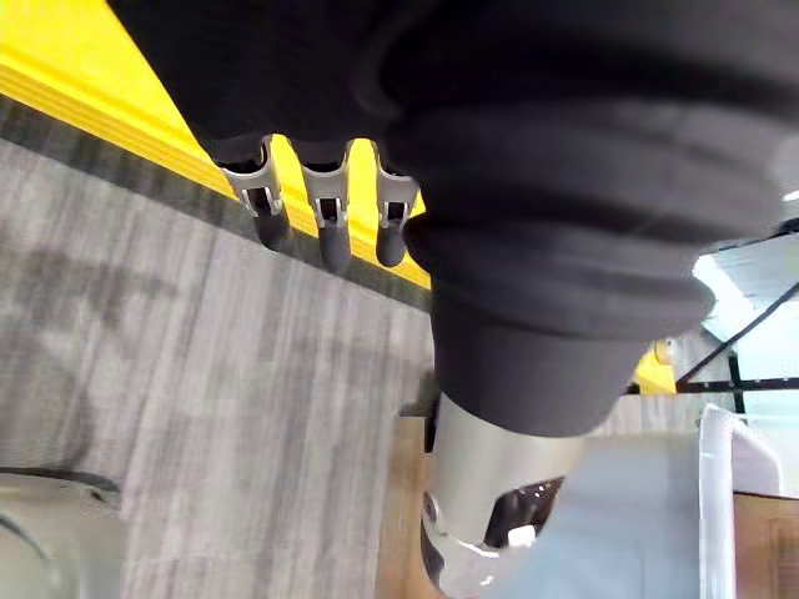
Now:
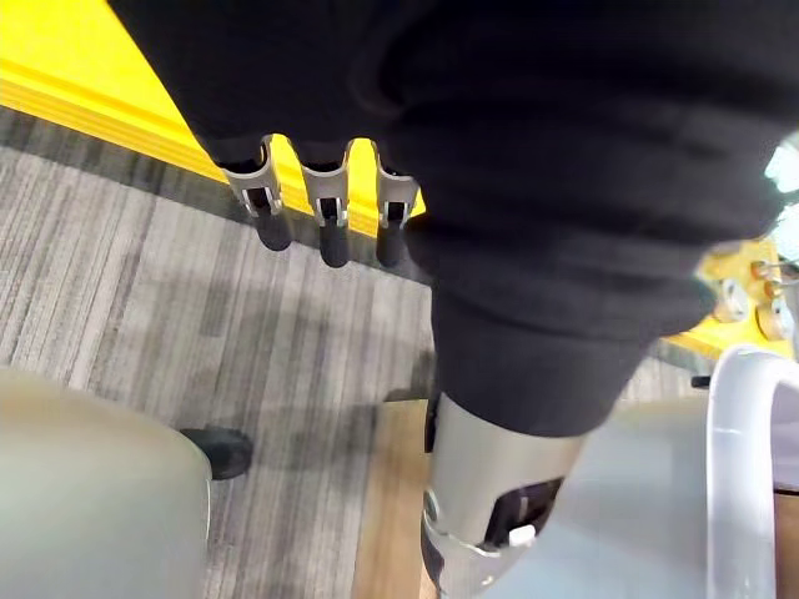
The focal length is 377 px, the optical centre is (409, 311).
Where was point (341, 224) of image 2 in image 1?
on the gripper
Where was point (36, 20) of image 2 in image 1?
hidden
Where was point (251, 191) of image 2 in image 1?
on the gripper
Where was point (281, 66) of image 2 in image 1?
on the gripper
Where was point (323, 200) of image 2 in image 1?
on the gripper
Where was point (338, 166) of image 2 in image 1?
on the gripper
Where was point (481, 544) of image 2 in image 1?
on the gripper
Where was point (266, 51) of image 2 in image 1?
on the gripper
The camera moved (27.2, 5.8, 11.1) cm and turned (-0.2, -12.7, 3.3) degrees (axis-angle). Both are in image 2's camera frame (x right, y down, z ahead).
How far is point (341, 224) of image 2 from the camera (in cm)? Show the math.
Same point in image 1: it moves with the camera, so can't triangulate
Depth by eye ≈ 17.4 cm
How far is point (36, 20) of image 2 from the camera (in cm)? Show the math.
Same point in image 1: hidden, so can't triangulate
Depth by eye ≈ 36.4 cm
